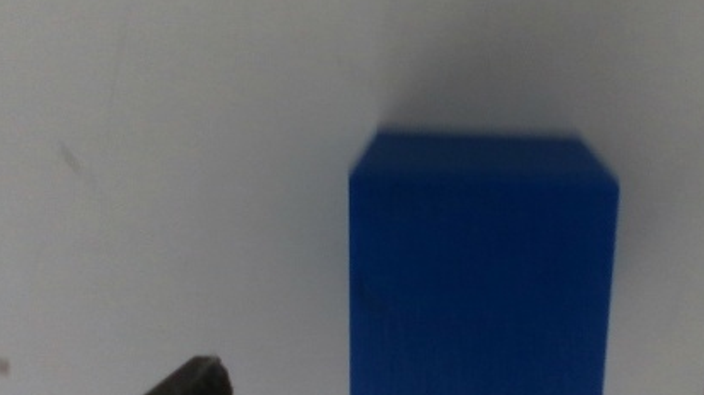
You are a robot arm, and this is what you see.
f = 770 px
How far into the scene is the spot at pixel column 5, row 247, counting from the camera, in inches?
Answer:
around 8.1 inches
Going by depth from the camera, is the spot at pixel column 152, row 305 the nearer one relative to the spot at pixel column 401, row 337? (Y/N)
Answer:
N
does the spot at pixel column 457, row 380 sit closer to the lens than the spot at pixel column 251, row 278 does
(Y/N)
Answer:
Y
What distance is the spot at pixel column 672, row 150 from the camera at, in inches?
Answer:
around 7.0 inches
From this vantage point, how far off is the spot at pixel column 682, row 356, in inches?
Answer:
around 7.5 inches
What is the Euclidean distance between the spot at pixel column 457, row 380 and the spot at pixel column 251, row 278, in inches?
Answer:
around 2.8 inches
